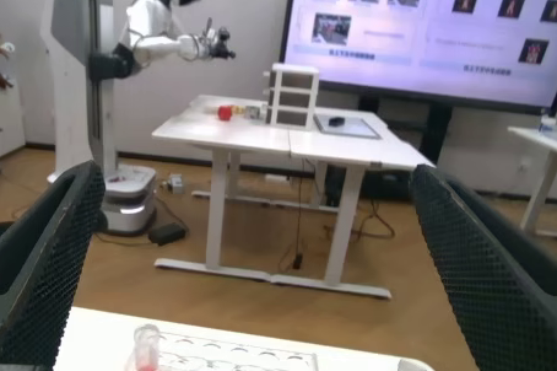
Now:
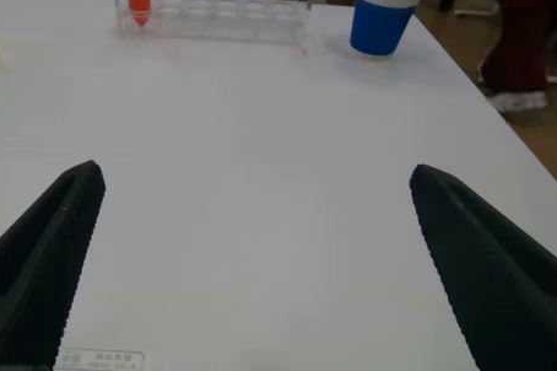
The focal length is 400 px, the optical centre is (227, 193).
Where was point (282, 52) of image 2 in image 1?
out of view
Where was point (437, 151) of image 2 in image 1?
out of view
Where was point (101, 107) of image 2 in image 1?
out of view
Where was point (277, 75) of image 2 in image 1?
out of view
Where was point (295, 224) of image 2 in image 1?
out of view
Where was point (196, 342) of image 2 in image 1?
out of view
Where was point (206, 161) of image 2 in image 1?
out of view
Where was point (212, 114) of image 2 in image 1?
out of view
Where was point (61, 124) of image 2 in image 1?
out of view
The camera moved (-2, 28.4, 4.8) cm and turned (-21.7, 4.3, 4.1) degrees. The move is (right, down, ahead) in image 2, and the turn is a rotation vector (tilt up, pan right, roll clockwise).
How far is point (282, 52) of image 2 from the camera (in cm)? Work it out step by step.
Same point in image 1: out of view, so can't triangulate
Depth by eye ≈ 50.0 cm
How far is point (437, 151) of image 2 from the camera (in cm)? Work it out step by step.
Same point in image 1: out of view, so can't triangulate
Depth by eye ≈ 37.1 cm
